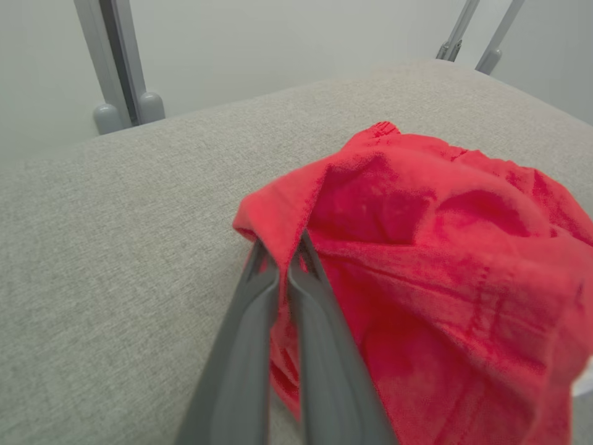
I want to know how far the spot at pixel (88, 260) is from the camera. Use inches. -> 6.3
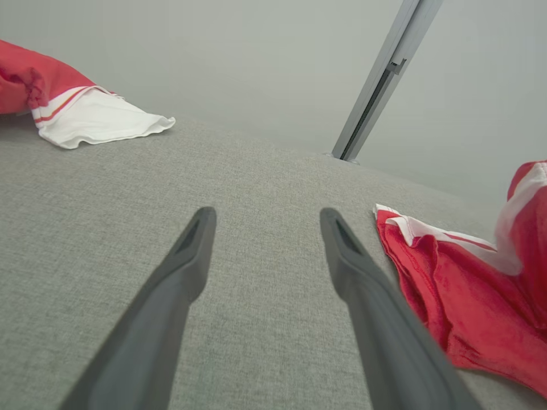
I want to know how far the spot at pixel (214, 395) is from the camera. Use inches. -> 5.8
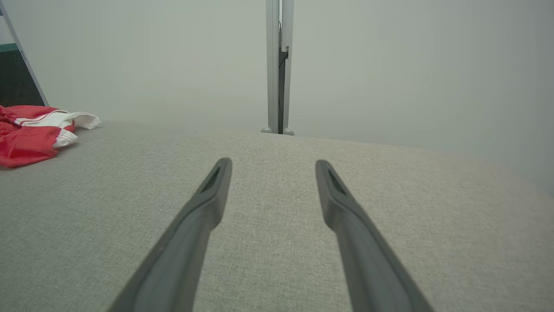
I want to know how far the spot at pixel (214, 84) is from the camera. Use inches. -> 27.7
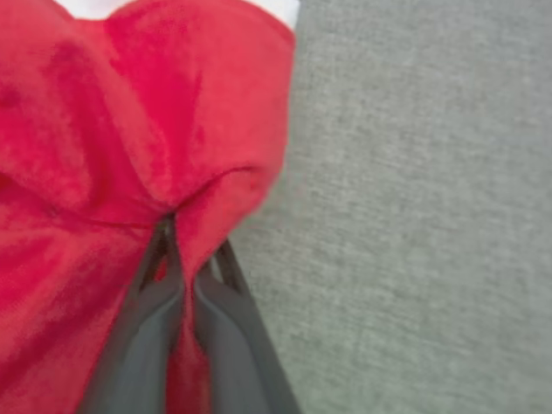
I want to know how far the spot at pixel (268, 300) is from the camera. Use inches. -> 4.1
